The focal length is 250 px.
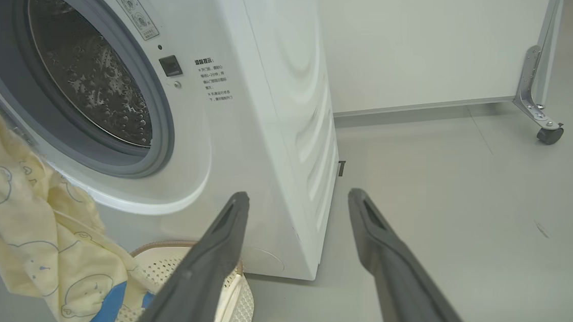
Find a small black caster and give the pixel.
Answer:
(550, 134)

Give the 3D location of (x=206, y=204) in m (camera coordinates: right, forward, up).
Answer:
(-0.127, 0.406, -0.070)

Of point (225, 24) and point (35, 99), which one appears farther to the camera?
point (35, 99)

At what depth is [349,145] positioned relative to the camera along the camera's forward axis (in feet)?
2.792

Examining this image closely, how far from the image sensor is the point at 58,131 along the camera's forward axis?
42.9 centimetres

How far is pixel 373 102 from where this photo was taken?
79.0cm

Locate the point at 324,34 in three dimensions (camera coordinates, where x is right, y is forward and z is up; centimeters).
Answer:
(10.8, 70.2, 35.4)

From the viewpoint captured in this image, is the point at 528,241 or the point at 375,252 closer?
the point at 375,252

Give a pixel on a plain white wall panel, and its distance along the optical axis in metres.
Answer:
(422, 44), 0.676 metres

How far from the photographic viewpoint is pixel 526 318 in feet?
1.175

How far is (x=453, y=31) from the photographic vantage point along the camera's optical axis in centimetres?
64.3

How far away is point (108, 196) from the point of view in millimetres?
488

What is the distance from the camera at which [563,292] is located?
369 mm

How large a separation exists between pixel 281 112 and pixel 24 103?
0.416 m

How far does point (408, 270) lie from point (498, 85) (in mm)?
913

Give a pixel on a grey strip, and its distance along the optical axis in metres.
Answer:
(422,106), 0.779 metres

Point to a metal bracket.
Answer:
(529,92)

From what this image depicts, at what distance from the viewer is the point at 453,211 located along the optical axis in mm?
550

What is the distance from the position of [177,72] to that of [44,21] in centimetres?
29.6

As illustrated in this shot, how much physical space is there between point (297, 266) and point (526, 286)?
15.74 inches
